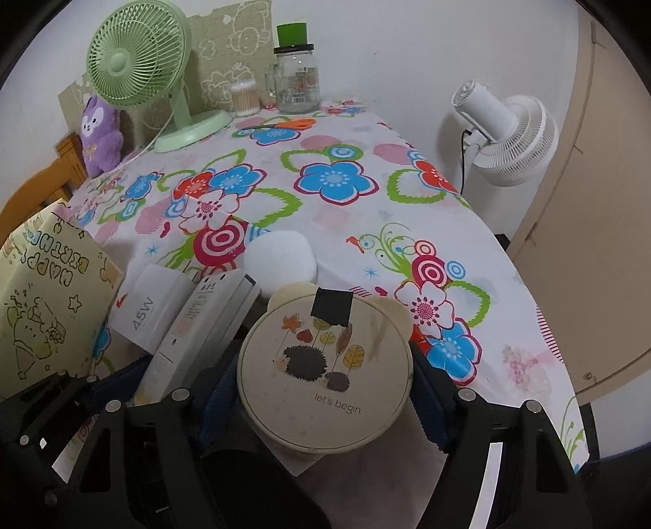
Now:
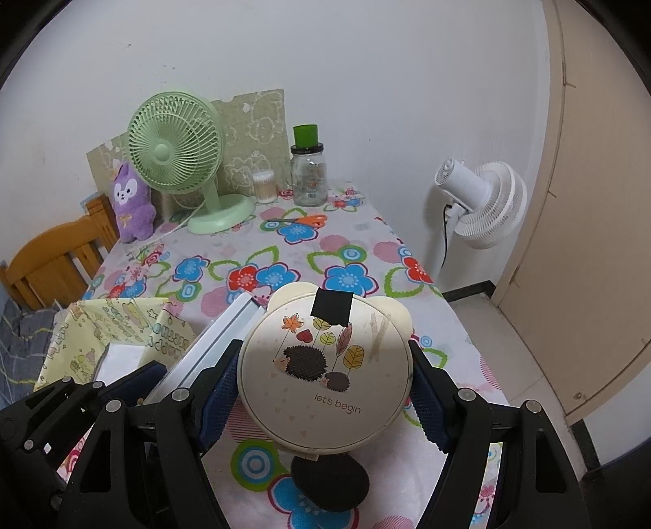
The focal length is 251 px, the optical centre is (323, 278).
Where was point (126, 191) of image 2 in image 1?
[92, 122]
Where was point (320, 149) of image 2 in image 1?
[309, 48]
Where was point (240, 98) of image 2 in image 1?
[220, 10]
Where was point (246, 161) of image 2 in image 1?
[226, 75]
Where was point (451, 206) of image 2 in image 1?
[470, 132]
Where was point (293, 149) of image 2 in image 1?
[276, 49]
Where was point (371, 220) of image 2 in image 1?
[373, 125]
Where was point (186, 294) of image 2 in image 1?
[127, 213]
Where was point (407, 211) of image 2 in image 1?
[417, 139]
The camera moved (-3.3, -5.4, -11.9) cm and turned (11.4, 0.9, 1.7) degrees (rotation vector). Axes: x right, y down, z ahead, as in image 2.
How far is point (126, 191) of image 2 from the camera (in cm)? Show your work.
Same point in image 1: (92, 122)
Lens distortion: too large to triangulate
Estimated depth ≈ 46.1 cm
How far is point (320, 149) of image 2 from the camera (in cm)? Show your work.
Same point in image 1: (309, 48)
Lens distortion: too large to triangulate
Estimated depth ≈ 48.4 cm
